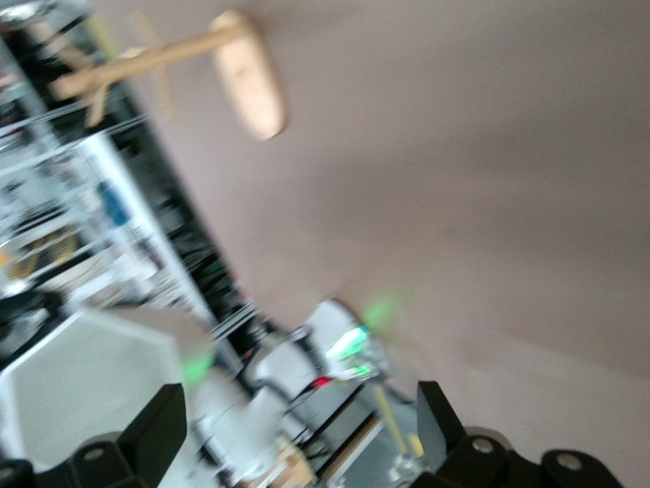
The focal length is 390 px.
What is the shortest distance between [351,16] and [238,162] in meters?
0.556

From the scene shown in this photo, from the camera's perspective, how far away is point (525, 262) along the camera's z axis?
1.619 feet

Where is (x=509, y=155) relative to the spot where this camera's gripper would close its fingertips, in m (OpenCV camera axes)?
(0.212, -0.160, 0.269)

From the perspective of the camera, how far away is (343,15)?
50.1cm

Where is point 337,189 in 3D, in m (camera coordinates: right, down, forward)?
(0.018, -0.102, 0.720)

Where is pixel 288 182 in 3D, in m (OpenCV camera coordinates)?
(-0.083, -0.135, 0.842)

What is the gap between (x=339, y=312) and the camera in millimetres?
959

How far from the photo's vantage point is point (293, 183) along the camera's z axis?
833 millimetres

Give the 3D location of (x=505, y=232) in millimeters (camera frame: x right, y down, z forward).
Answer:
(223, -17, 492)

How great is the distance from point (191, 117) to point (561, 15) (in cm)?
92.4

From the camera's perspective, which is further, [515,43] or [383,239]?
[383,239]

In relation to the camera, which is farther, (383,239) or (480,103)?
(383,239)

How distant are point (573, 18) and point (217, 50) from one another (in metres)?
0.628

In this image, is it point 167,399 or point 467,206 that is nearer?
point 167,399

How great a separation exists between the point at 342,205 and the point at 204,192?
0.732 metres

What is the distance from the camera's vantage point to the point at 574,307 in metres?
0.475

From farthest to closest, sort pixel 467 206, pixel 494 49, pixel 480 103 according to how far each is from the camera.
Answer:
1. pixel 467 206
2. pixel 480 103
3. pixel 494 49

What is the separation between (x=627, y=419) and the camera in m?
0.505

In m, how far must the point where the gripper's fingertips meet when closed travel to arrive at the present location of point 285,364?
0.772

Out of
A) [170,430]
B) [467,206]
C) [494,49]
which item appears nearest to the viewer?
[170,430]

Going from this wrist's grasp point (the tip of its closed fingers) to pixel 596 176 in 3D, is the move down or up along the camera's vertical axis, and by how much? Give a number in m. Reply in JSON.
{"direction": "up", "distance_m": 0.127}

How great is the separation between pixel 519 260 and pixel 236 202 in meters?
0.833

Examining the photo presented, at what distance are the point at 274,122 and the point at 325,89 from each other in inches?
6.78

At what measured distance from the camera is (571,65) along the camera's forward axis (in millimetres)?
344

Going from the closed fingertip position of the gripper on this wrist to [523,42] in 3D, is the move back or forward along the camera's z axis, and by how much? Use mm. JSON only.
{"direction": "forward", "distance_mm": 199}

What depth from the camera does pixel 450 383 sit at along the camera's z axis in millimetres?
790

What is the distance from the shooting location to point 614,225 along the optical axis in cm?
38.7
